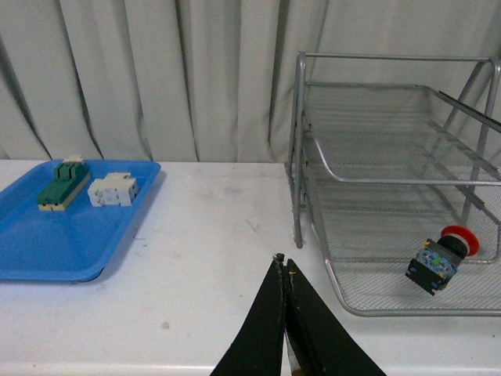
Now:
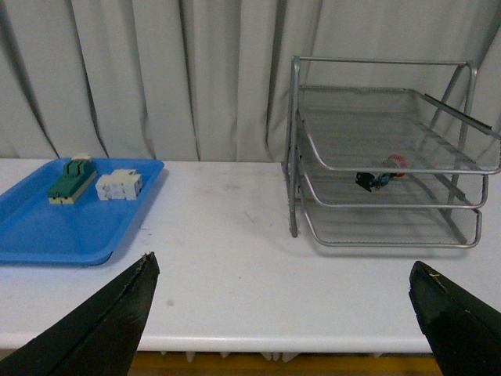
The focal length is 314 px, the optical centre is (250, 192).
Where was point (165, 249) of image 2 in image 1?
[161, 262]
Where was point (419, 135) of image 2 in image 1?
[434, 136]
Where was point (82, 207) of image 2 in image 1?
[74, 214]
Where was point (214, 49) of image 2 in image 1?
[213, 44]
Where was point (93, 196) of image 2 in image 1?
[85, 202]
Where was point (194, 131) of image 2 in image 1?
[192, 130]
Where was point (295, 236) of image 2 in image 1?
[300, 246]
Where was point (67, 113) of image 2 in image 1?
[58, 112]
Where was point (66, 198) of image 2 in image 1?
[56, 205]
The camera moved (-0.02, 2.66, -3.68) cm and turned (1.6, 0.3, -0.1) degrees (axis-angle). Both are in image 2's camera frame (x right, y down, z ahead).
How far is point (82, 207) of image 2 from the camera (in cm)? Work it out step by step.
Same point in image 1: (74, 214)
Lens distortion: small
Without the rotation = (74, 214) rotated by (-1.6, -0.3, 0.1) degrees = (71, 223)
Shift in y = 223 − 207 = 16 px
Pixels from centre = 223 − 192 = 31 px
Depth = (focal length × move down − pixels from centre × move ahead) ÷ shift = (314 × 2.66 − 31 × (-3.68)) ÷ 16 = (835.24 − (-114.08)) ÷ 16 = 949.32 ÷ 16 = 59.3 cm
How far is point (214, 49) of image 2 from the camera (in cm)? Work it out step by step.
Same point in image 1: (213, 44)
Lens distortion: small
Without the rotation = (213, 44) rotated by (-1.6, -0.3, 0.1) degrees = (212, 54)
Shift in y = 54 − 49 = 5 px, too small to triangulate
Estimated depth ≈ 61.5 cm
